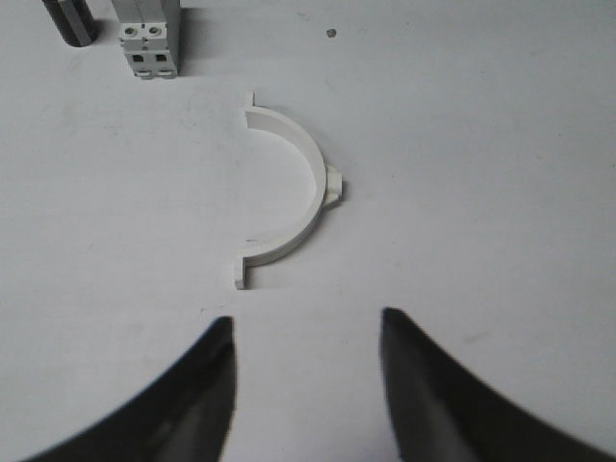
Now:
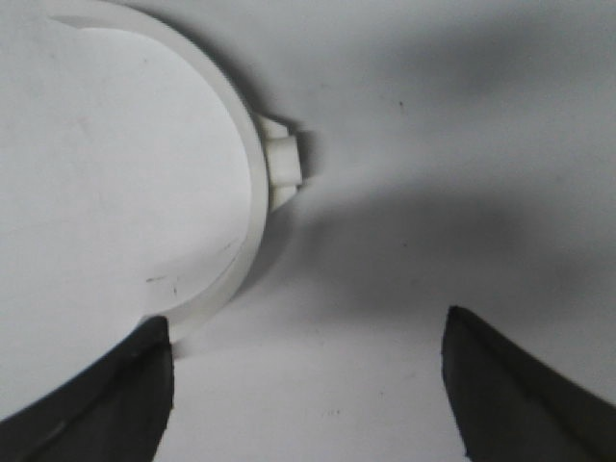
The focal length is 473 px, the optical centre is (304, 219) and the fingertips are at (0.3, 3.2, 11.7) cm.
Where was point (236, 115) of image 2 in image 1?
[316, 163]
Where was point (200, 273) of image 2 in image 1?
[277, 240]
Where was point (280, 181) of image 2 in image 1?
[331, 189]
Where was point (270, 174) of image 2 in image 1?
[327, 185]
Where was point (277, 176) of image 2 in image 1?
[330, 186]
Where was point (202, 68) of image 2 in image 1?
[303, 145]
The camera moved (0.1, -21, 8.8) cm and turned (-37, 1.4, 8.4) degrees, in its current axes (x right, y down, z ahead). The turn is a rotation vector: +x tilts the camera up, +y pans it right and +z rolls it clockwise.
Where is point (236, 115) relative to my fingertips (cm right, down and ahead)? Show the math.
In image 1: (316, 163)
Lens distortion: small
Corrected for the turn = (316, 163) rotated by (37, -1.4, -8.4) degrees = (266, -233)
Shift in y = -233 - 115 = -348 px
Pixels from centre = -233 - 219 = -452 px
Depth = (focal length * move down - pixels from centre * move ahead) / shift = (473 * (-21) - (-452) * 8.8) / (-348) = (-9933 - (-3977.6)) / (-348) = -5955.4 / (-348) = 17.1 cm
Right of the camera = (x - centre x) * depth / focal length = (236 - 304) * 17.1 / 473 = -2.5 cm
Down from the camera = (y - centre y) * depth / focal length = (115 - 219) * 17.1 / 473 = -3.8 cm
Offset = (right, down, depth) - fingertips = (-2.5, -3.8, 17.1) - (0.3, 3.2, 11.7) = (-2.8, -7.0, 5.4) cm
Between the fingers? no
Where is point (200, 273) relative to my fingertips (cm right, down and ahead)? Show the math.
In image 1: (277, 240)
Lens distortion: small
Corrected for the turn = (277, 240) rotated by (37, -1.4, -8.4) degrees = (236, -98)
Shift in y = -98 - 273 = -371 px
Pixels from centre = -98 - 219 = -317 px
Depth = (focal length * move down - pixels from centre * move ahead) / shift = (473 * (-21) - (-317) * 8.8) / (-371) = (-9933 - (-2789.6)) / (-371) = -7143.4 / (-371) = 19.3 cm
Right of the camera = (x - centre x) * depth / focal length = (200 - 304) * 19.3 / 473 = -4.2 cm
Down from the camera = (y - centre y) * depth / focal length = (273 - 219) * 19.3 / 473 = 2.2 cm
Offset = (right, down, depth) - fingertips = (-4.2, 2.2, 19.3) - (0.3, 3.2, 11.7) = (-4.5, -1.0, 7.6) cm
Between the fingers? no
